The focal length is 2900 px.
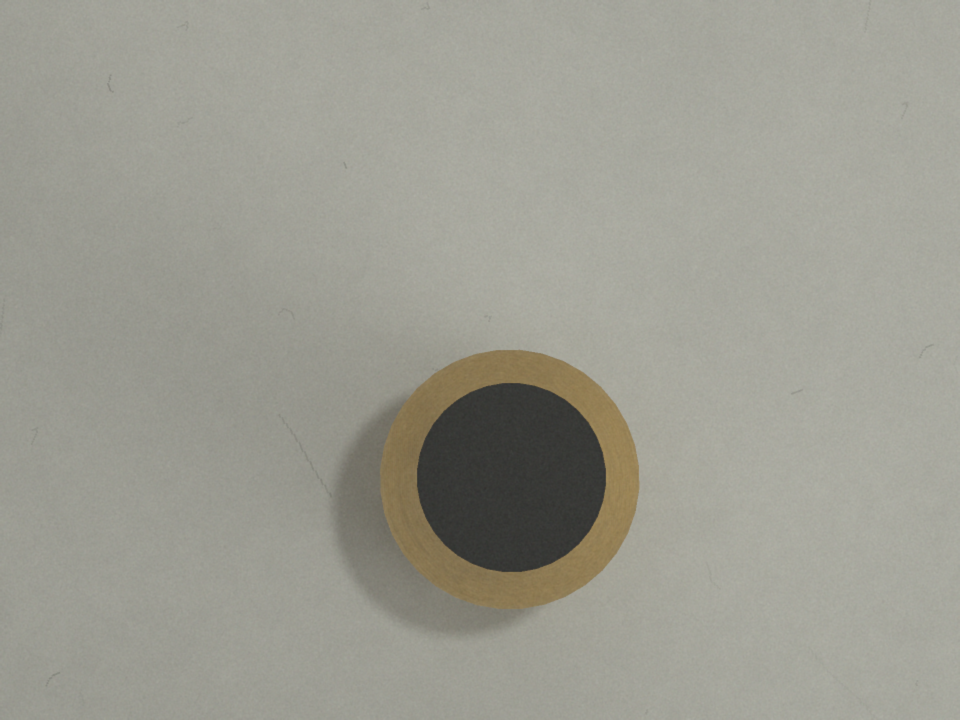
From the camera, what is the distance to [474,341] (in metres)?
0.58

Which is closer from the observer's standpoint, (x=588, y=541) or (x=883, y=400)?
(x=588, y=541)

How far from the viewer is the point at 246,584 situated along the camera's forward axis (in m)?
0.57

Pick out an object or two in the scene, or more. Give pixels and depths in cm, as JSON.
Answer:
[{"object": "bottle", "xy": [509, 479], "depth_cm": 45.9}]

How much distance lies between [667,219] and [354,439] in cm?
7.6

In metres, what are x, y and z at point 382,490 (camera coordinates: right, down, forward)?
(-0.017, 0.022, 0.493)

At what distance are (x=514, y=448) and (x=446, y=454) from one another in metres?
0.01

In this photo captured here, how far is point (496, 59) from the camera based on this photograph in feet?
1.90

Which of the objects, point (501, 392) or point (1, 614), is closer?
point (501, 392)

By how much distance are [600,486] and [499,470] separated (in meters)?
0.02

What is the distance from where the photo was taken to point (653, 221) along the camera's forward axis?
0.58m

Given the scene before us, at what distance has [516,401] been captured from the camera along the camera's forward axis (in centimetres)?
45.9

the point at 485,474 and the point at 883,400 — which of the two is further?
the point at 883,400

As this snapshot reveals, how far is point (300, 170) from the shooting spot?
1.899 ft

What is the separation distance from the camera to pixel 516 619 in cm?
57.4

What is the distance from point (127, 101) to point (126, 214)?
23 millimetres

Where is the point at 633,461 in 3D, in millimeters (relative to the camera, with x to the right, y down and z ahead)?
(26, 17, 492)

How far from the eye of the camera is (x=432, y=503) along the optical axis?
458 mm
